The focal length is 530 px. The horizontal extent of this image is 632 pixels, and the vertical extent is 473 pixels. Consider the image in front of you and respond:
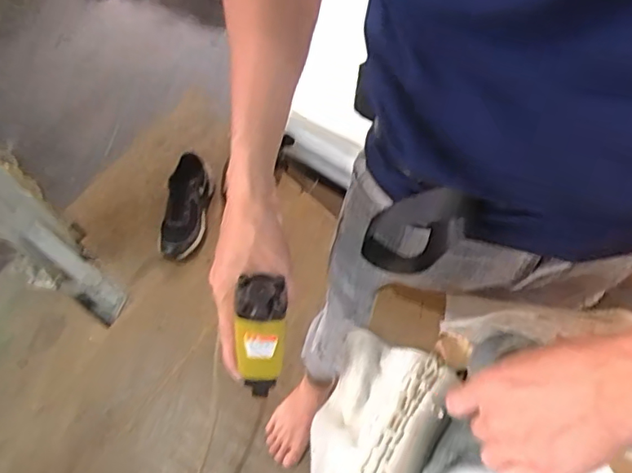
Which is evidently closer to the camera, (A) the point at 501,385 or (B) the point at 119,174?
(A) the point at 501,385

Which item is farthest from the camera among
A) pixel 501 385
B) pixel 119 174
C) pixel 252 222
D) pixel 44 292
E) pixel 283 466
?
pixel 119 174

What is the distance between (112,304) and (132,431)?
0.31 metres

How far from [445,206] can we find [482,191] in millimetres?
38

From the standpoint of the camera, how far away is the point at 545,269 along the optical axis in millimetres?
468

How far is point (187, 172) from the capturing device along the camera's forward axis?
1.39 meters

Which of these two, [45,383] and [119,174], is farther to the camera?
[119,174]

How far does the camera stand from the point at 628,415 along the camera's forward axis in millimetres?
301

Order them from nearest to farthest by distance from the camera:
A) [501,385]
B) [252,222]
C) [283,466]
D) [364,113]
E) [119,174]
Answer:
[501,385] < [252,222] < [364,113] < [283,466] < [119,174]

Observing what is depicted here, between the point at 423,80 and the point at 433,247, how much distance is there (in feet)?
0.49

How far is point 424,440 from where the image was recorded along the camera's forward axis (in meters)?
0.43

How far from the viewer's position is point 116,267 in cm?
134.1

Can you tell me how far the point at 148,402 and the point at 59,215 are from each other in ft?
1.73

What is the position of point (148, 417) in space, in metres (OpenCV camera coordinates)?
(-0.380, 0.409, 1.195)

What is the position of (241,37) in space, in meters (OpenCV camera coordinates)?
(-0.059, -0.157, 0.419)

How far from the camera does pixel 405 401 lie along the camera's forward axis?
1.467 ft

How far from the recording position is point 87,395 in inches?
47.60

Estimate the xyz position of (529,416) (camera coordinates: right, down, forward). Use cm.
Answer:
(13.1, 11.1, 33.3)

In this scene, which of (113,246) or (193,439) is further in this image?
(113,246)

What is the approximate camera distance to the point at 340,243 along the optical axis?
1.891ft

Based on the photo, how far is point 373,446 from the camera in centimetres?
44.1

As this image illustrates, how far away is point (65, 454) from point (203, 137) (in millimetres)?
878

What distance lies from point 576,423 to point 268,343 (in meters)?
0.23
